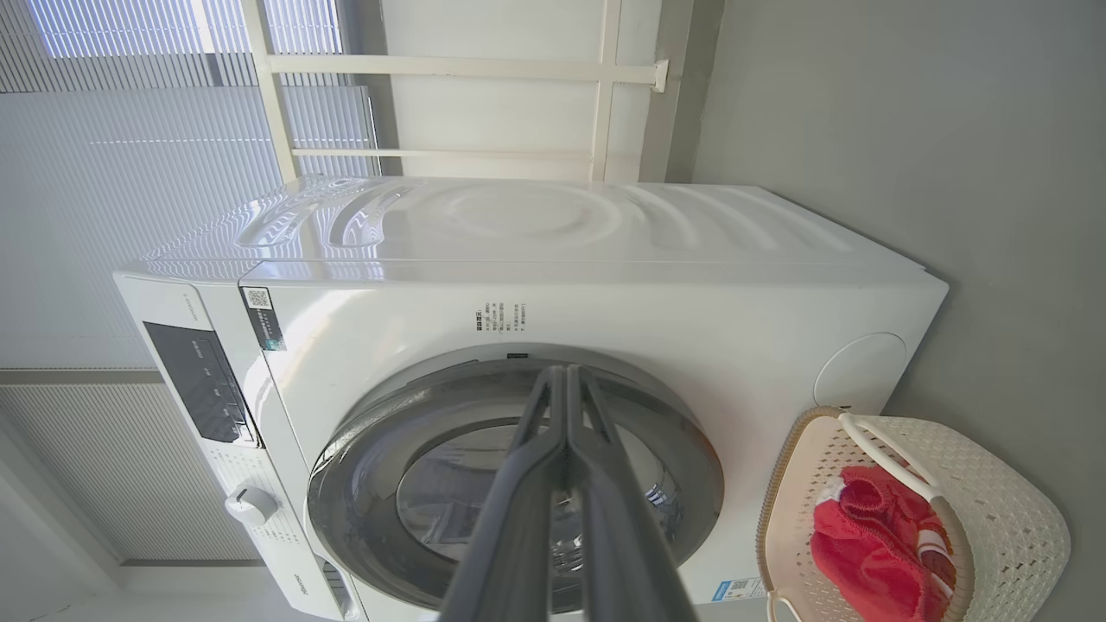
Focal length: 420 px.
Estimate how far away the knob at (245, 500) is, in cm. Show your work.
True size ≈ 5.2 cm
Edge pixels: (234, 490), (266, 520)
Size in pixels = √((266 − 234)² + (520 − 490)²) = 44 px
Depth = focal length × true size / size in pixels = 420 × 5.2 / 44 = 49.6 cm
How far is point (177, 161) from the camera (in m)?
0.99
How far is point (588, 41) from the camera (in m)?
0.94
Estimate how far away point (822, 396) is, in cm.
44.5
